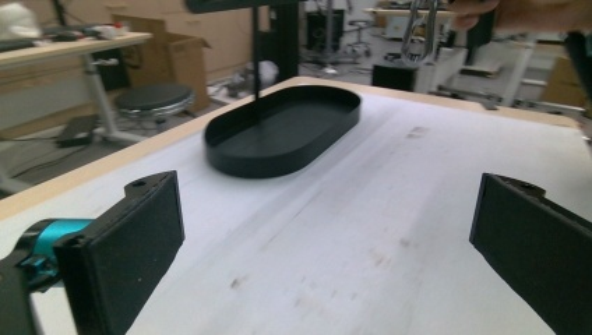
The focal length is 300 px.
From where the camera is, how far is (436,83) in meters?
2.277

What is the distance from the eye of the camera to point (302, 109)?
534mm

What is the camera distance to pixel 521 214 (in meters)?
0.074

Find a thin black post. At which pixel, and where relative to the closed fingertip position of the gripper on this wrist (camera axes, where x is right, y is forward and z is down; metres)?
(256,67), offset (-0.067, 0.328, -0.150)

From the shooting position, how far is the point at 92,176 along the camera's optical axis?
391 mm

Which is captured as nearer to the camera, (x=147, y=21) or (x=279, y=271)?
(x=279, y=271)

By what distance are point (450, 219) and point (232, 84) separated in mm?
2324

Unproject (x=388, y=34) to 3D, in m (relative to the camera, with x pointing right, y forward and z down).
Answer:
(1.436, 4.598, -2.017)

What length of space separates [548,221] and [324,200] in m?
0.252

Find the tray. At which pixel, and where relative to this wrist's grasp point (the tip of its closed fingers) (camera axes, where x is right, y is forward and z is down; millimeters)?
(279, 164), offset (-28, 233, -9)

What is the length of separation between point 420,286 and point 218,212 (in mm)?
191

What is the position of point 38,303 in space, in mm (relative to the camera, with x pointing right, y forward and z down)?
(-183, 215, 98)

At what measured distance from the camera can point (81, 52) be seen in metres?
1.204

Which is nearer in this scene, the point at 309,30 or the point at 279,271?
the point at 279,271

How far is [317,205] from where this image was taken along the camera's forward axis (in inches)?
12.07

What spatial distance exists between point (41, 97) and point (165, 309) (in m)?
1.799

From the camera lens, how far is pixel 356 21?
150.04 inches

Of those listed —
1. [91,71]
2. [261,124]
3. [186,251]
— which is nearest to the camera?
[186,251]

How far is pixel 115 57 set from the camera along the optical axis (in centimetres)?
204.6
